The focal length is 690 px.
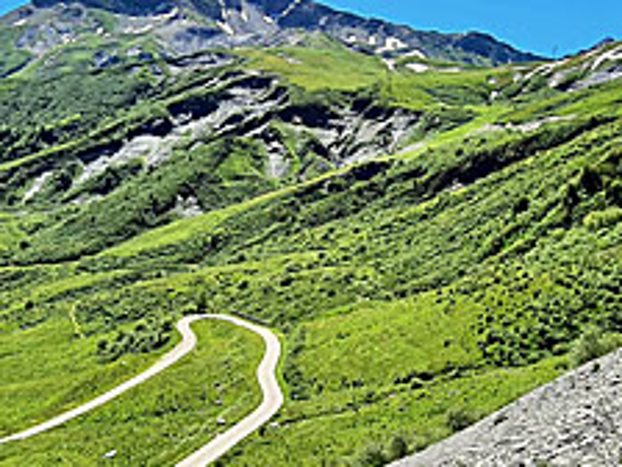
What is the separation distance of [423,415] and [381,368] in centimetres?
1807

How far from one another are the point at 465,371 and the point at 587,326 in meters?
9.98

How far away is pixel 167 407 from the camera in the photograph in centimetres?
6728

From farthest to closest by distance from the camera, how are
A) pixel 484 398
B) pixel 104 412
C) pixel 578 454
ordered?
pixel 104 412
pixel 484 398
pixel 578 454

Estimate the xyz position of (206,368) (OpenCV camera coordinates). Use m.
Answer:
(-11.86, 15.16, 75.77)

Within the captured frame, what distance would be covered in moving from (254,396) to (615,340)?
36717 millimetres

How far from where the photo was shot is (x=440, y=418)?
3912 cm

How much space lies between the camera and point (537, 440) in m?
22.7

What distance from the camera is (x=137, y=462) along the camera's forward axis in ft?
172

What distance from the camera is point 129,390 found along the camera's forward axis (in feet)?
251

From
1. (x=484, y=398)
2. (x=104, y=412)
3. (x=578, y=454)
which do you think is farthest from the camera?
(x=104, y=412)

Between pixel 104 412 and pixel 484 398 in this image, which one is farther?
pixel 104 412

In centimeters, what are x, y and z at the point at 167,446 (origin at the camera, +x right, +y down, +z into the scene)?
(-1180, 1735, 5499)

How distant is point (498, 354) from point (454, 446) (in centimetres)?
2341

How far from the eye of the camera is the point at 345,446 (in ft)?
136

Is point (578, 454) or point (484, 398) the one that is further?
point (484, 398)

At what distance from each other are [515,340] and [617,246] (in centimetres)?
1402

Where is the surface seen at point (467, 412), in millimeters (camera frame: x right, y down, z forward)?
(8128, 9544, 36654)

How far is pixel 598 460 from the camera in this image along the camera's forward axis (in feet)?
59.0

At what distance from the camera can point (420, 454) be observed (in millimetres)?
31671

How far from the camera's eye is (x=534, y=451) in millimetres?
21730

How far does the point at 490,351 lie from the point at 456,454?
26.5m

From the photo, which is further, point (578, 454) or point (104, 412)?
point (104, 412)
